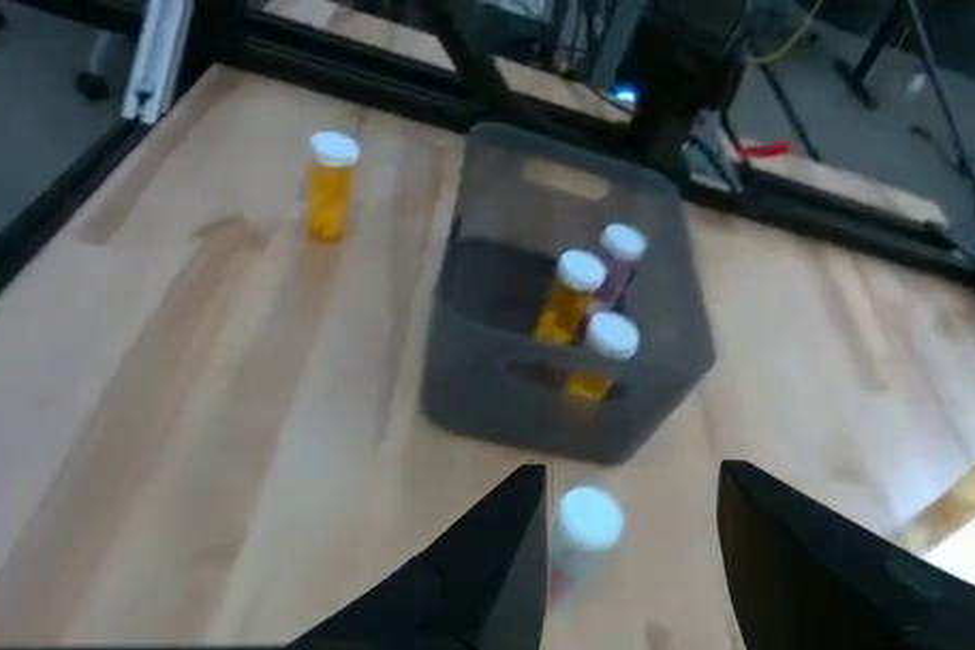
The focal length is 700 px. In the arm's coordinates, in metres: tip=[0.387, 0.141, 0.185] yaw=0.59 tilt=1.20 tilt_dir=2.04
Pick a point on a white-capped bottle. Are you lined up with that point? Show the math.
White-capped bottle: at (586, 524)
Spot straight below the gripper: below the image
Gap right in the image ≈ 0.031 m
Gap up in the image ≈ 0.093 m
Image right, in the arm's axes = (cos(yaw), sin(yaw)) = (cos(0.59), sin(0.59)) = (0.831, 0.556)
Image up, in the arm's axes = (-sin(yaw), cos(yaw)) = (-0.556, 0.831)
Move = gap right × image right + gap up × image up = 0.031 × (0.831, 0.556) + 0.093 × (-0.556, 0.831) = (-0.026, 0.095) m
Goal = tip + move = (0.387, 0.141) + (-0.026, 0.095) = (0.361, 0.236) m
Length of the move = √((-0.026)² + 0.095²) = 0.098 m
Lined up (within 0.02 m)? 0.098 ≥ 0.02, so no
